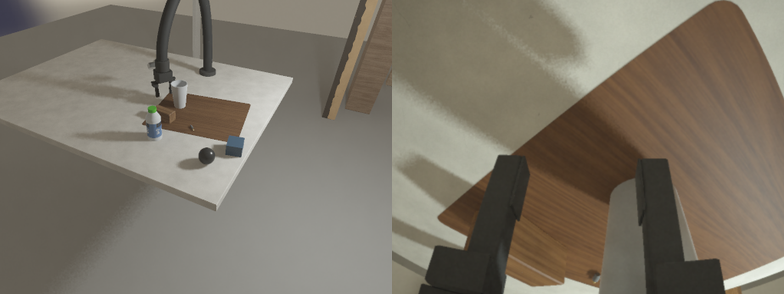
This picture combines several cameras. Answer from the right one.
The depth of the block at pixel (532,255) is 21.8 centimetres.
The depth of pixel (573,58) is 12.5 centimetres.
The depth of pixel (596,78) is 13.2 centimetres.
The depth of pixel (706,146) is 16.1 centimetres.
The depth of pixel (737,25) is 10.6 centimetres.
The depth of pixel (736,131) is 15.1 centimetres.
